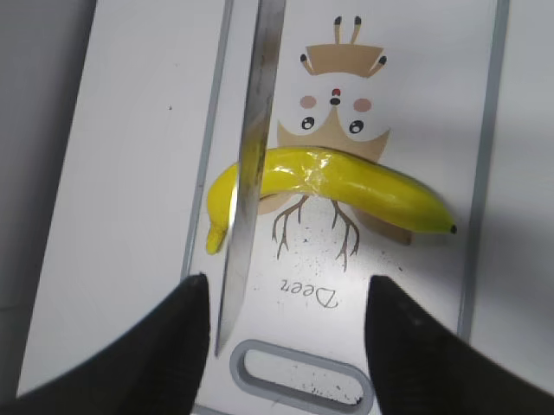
What advance is still needed to bring the fingertips level with the knife at pixel [229, 291]?
A: 98mm
B: 192mm
-> B: 192mm
How far left/right must the TCP travel to sit in line with the knife at pixel [229, 291]?
A: left 43mm
B: right 43mm
-> A: left 43mm
